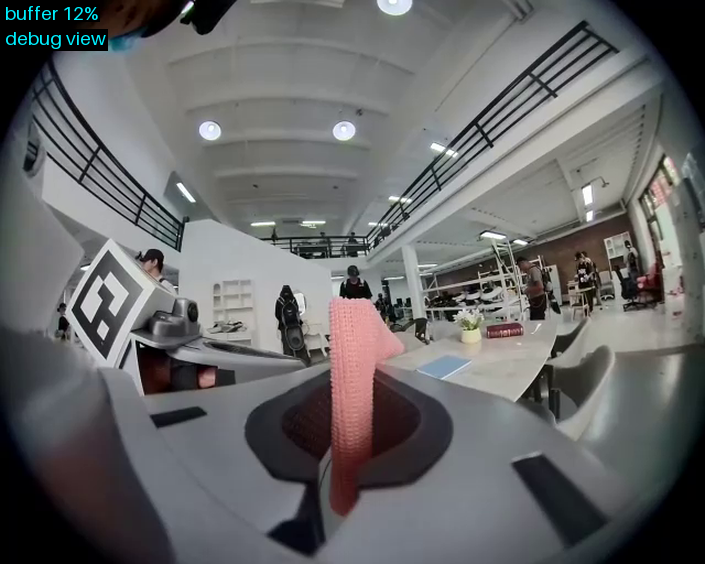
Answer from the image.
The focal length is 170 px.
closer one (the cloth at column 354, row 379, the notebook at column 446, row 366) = The cloth.
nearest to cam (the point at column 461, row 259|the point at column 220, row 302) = The point at column 461, row 259.
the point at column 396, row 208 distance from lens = 457 centimetres.
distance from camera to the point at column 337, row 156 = 409 centimetres.
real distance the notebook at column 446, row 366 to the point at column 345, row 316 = 78 centimetres.
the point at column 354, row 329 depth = 8 centimetres.
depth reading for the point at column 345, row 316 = 8 centimetres.
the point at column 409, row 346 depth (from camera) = 123 centimetres.
